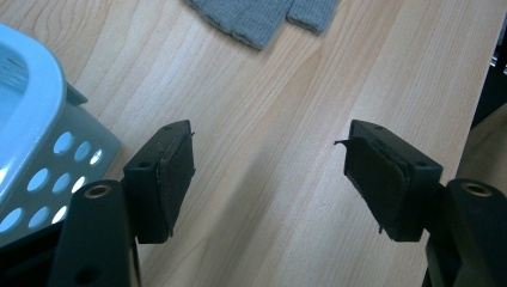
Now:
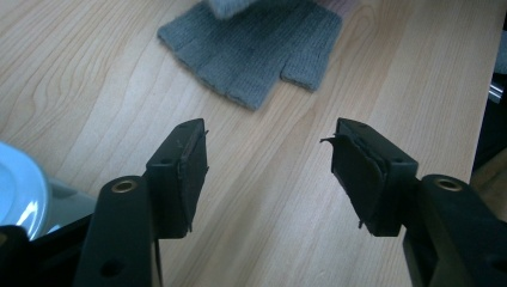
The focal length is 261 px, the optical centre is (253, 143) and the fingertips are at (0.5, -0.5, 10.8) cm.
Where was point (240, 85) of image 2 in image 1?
[246, 24]
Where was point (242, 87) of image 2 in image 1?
[247, 26]
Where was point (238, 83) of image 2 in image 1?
[244, 21]
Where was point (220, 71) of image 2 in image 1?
[226, 8]
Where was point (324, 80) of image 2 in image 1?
[331, 23]
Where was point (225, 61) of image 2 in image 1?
out of view
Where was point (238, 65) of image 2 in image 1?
[244, 3]
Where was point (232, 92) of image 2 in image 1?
[238, 30]
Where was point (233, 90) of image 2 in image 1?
[239, 28]
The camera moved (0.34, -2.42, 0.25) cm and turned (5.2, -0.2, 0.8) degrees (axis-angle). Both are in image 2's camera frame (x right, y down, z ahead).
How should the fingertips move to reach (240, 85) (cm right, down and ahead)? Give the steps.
Same point in image 1: (246, 24)
Lens distortion: small
Corrected for the turn = (246, 24) rotated by (-5.2, 0.2, -0.8) degrees = (246, 52)
Disparity in y = 52 − 85 = -33 px
Pixels from centre = 52 − 143 = -91 px
Depth = (focal length × move down − pixels from centre × move ahead) / disparity = (261 × (-2.42) − (-91) × 0.25) / (-33) = (-631.62 − (-22.75)) / (-33) = -608.87 / (-33) = 18.5 cm
Right of the camera = (x − centre x) × depth / focal length = (240 − 253) × 18.5 / 261 = -0.9 cm
Down from the camera = (y − centre y) × depth / focal length = (85 − 143) × 18.5 / 261 = -4.1 cm
Offset = (right, down, depth) − fingertips = (-0.9, -4.1, 18.5) − (0.5, -0.5, 10.8) = (-1.4, -3.6, 7.7) cm
Would the fingertips close on that exact spot? no
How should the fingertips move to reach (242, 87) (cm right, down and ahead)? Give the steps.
Same point in image 1: (247, 26)
Lens distortion: small
Corrected for the turn = (247, 26) rotated by (-5.2, 0.2, -0.8) degrees = (247, 53)
Disparity in y = 53 − 87 = -34 px
Pixels from centre = 53 − 143 = -90 px
Depth = (focal length × move down − pixels from centre × move ahead) / disparity = (261 × (-2.42) − (-90) × 0.25) / (-34) = (-631.62 − (-22.5)) / (-34) = -609.12 / (-34) = 17.9 cm
Right of the camera = (x − centre x) × depth / focal length = (242 − 253) × 17.9 / 261 = -0.8 cm
Down from the camera = (y − centre y) × depth / focal length = (87 − 143) × 17.9 / 261 = -3.8 cm
Offset = (right, down, depth) − fingertips = (-0.8, -3.8, 17.9) − (0.5, -0.5, 10.8) = (-1.3, -3.3, 7.1) cm
Would the fingertips close on that exact spot? no
